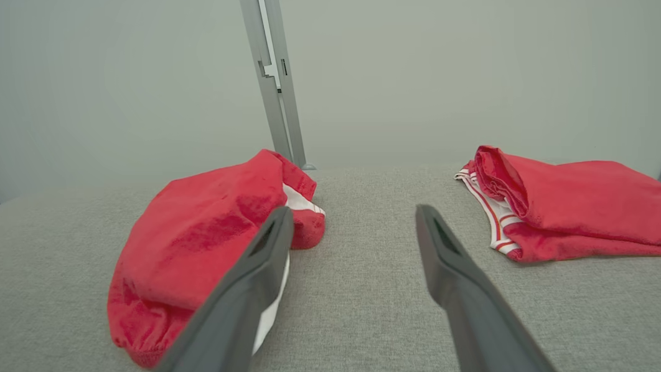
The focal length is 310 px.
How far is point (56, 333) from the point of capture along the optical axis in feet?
0.826

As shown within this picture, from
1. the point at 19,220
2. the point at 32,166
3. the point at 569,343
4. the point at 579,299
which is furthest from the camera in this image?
the point at 32,166

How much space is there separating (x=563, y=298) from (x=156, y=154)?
3.047ft

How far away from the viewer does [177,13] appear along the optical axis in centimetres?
68.4

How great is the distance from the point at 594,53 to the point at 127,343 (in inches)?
35.71

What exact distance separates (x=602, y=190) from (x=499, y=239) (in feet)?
0.422

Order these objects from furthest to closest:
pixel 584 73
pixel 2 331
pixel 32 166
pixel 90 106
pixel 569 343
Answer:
1. pixel 32 166
2. pixel 90 106
3. pixel 584 73
4. pixel 2 331
5. pixel 569 343

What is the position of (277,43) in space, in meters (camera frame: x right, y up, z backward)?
(-0.117, 0.317, -0.692)

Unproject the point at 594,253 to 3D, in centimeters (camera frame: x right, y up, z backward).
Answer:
(22.8, -5.8, -25.0)

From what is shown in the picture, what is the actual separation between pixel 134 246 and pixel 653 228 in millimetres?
448

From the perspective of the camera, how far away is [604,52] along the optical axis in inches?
24.39

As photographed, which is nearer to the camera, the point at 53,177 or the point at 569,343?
the point at 569,343

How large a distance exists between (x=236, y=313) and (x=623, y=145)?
98.4cm

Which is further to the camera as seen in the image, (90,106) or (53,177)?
(53,177)

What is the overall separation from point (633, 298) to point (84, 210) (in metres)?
0.626

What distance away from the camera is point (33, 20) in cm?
71.9

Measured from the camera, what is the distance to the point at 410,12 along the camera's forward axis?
2.067 feet

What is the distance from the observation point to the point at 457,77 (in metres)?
0.679

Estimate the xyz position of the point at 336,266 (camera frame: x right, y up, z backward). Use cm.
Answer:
(0.6, -7.2, -27.6)

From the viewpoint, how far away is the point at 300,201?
1.009ft

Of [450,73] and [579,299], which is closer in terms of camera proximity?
[579,299]

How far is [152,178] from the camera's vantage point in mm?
895

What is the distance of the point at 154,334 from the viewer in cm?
20.9
